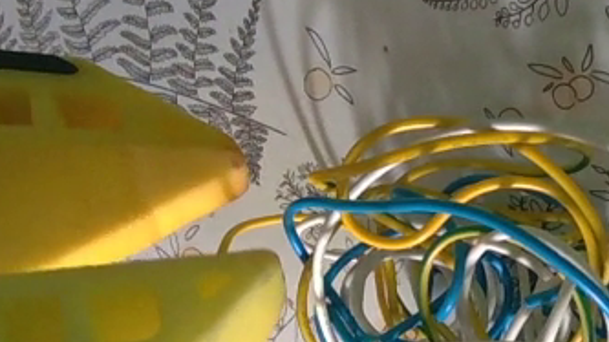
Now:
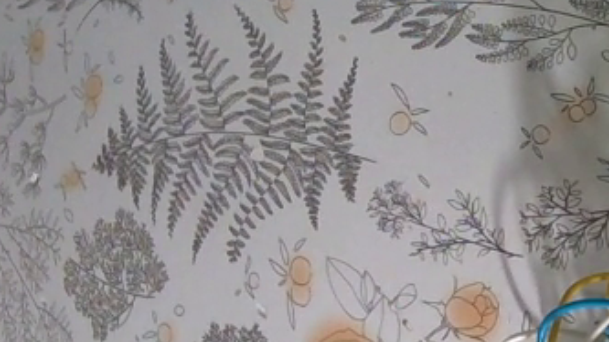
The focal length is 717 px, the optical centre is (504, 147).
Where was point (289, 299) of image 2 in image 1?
hidden
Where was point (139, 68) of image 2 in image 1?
out of view
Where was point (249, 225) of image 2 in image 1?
hidden
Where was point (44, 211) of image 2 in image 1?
out of view
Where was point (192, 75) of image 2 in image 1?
out of view
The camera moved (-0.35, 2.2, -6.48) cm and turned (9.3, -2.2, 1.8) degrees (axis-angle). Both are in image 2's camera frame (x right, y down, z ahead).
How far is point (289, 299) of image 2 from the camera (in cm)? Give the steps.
Match in image 1: hidden, so can't triangulate
Depth ≈ 25.5 cm
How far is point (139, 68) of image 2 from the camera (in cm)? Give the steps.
Match in image 1: out of view, so can't triangulate
Depth ≈ 31.0 cm
